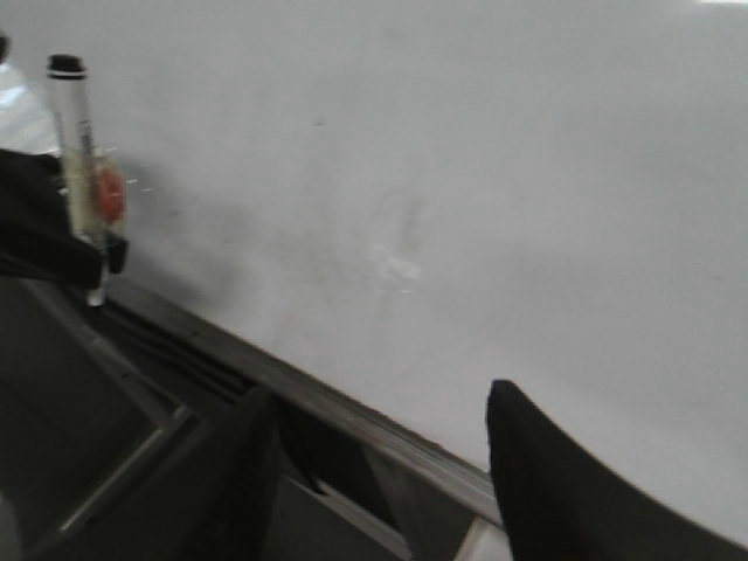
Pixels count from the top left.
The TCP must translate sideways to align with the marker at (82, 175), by 136 millimeters left.
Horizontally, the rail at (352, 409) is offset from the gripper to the left.
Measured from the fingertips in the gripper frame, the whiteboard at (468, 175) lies 46 millimeters right, 14 millimeters up and 182 millimeters forward.
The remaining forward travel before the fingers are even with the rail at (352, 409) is 174 millimeters.
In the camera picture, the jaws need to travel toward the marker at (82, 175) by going up.
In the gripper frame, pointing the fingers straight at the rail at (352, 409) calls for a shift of 13 millimeters left and 116 millimeters down.
